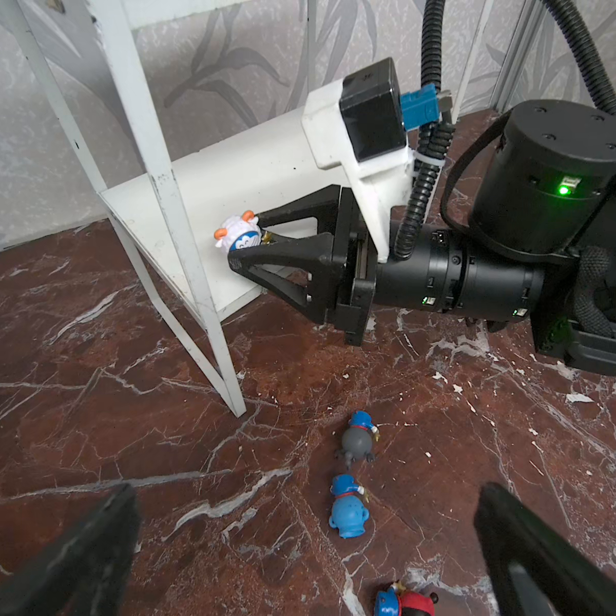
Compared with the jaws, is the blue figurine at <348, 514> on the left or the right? right
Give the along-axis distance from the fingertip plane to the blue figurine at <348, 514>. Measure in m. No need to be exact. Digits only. 0.13
